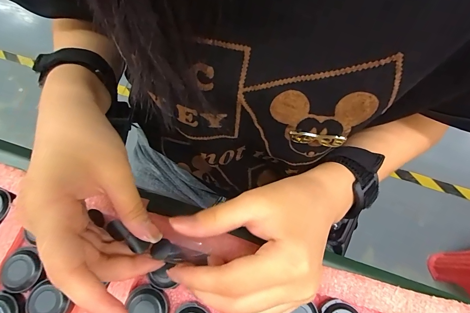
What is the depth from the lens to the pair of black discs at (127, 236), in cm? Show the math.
Edges: (108, 223), (146, 251)
Actual size parallel to the image plane ≈ 3.0 cm
Apparent size = √((146 − 108)² + (251 − 223)²) = 47 px
Focal length ≈ 270 px
Depth = focal length × actual size ÷ apparent size = 270 × 3.0 ÷ 47 = 17.2 cm
